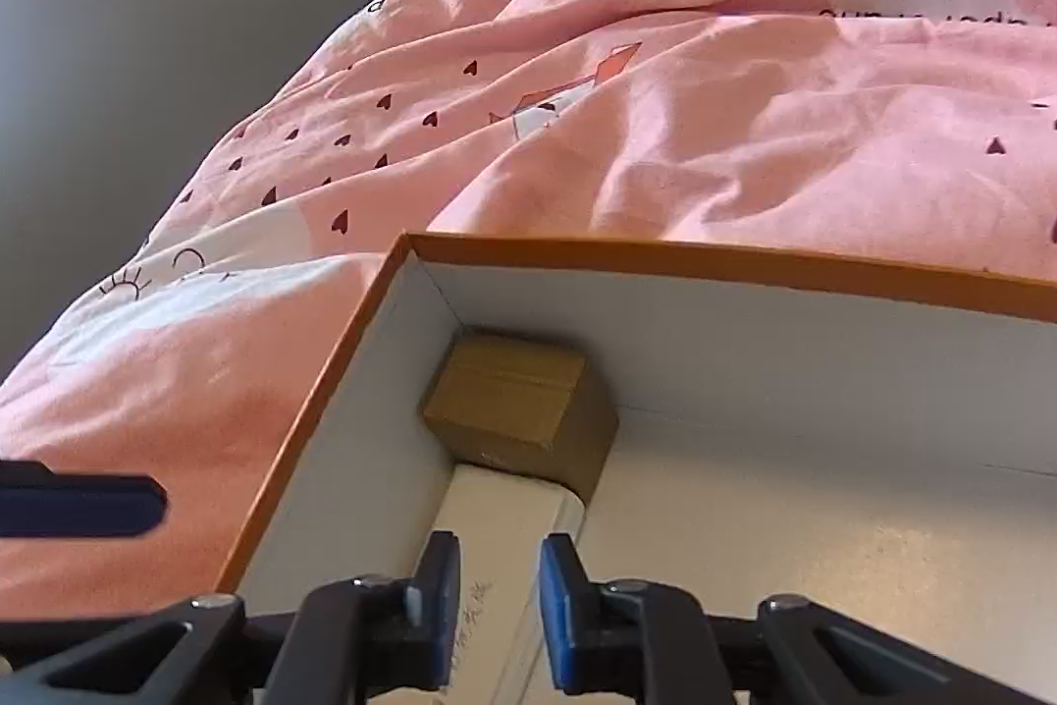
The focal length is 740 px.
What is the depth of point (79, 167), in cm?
114.7
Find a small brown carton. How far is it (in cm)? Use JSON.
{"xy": [520, 408], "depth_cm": 28.7}
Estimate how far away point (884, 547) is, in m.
0.255
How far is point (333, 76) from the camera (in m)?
0.522
